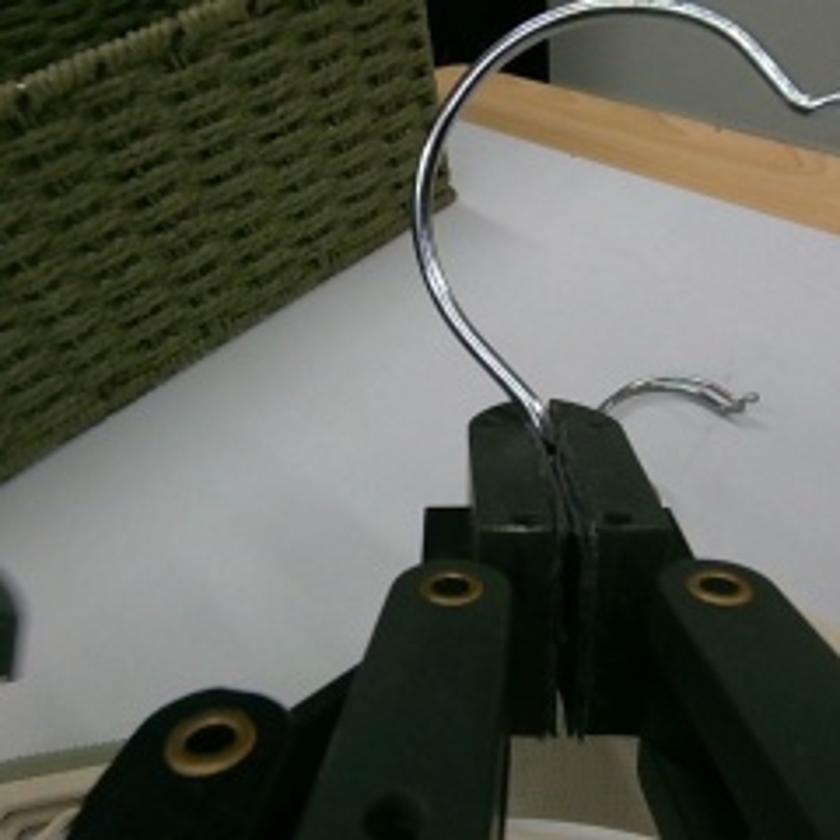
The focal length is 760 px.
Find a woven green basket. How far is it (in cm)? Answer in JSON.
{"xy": [12, 257], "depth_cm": 25.0}
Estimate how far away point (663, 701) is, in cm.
7.5
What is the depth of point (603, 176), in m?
0.372
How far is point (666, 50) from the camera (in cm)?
141.4
